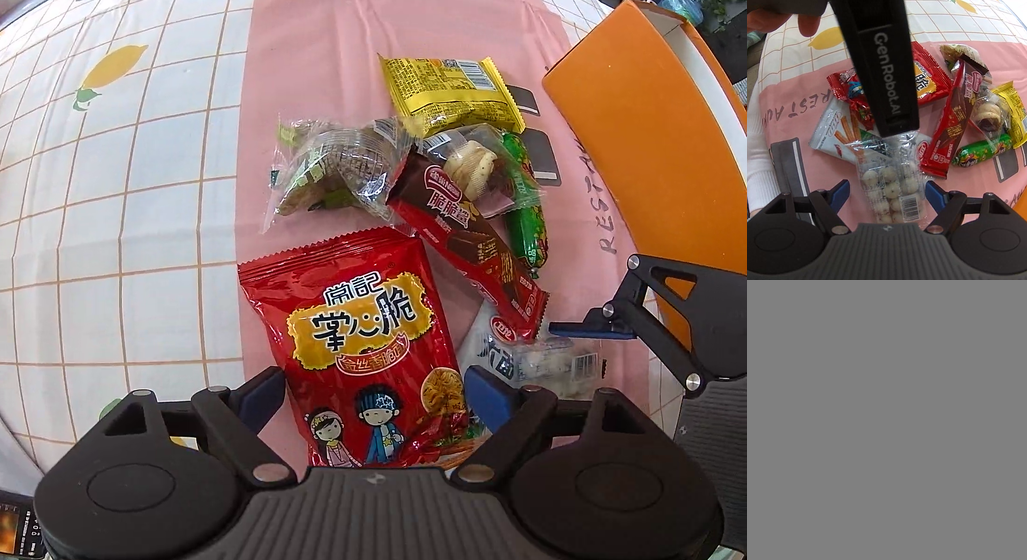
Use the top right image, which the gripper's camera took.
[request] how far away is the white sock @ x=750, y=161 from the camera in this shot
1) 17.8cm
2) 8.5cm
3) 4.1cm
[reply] 1
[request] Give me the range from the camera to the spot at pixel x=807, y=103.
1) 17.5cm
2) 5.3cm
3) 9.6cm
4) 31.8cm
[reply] 1
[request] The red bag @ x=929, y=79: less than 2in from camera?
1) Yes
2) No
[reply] 2
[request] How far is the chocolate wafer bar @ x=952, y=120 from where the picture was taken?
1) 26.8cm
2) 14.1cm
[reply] 2
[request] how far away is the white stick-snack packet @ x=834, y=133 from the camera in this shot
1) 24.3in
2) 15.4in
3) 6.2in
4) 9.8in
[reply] 3
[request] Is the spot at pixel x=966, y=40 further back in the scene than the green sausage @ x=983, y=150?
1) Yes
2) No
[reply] 1
